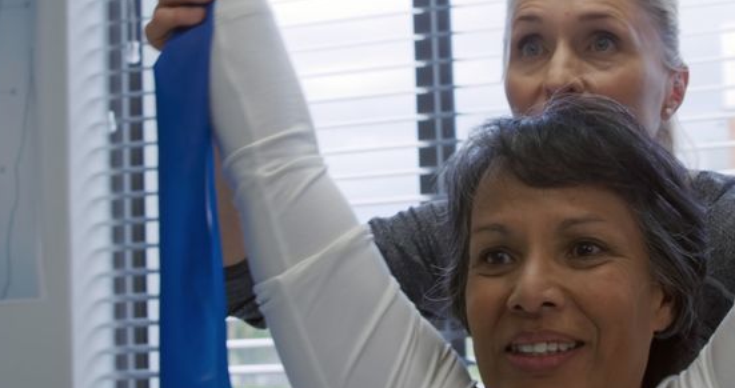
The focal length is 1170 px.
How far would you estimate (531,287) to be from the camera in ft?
3.02

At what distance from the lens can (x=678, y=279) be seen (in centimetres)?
99

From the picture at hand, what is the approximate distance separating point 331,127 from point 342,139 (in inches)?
2.0

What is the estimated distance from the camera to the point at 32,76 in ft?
8.25

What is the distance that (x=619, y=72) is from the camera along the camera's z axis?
1.30 m

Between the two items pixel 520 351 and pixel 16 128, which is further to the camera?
pixel 16 128

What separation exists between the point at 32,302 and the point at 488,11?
3.65 feet

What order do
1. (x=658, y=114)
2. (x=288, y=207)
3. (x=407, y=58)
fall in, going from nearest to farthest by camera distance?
(x=288, y=207) → (x=658, y=114) → (x=407, y=58)

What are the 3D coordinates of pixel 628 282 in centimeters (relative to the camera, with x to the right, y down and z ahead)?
(22, 7, 95)

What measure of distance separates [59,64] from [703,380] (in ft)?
6.22

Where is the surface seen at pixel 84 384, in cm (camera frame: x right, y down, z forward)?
(-58, 39, 251)

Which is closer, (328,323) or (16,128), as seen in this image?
(328,323)

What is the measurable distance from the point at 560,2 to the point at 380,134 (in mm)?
1148

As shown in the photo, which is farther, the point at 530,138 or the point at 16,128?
the point at 16,128

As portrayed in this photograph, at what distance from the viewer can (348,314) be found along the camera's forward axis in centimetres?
93

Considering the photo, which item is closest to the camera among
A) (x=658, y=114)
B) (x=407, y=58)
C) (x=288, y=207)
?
(x=288, y=207)

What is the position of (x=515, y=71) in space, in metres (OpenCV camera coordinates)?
(0.17, -0.14, 1.36)

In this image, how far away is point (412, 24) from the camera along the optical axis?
2426mm

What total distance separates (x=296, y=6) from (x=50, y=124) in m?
0.57

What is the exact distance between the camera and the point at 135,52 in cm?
257

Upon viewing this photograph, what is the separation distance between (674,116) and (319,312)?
836 millimetres

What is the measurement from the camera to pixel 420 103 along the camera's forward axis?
2.44m

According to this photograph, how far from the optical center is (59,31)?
2.50 meters
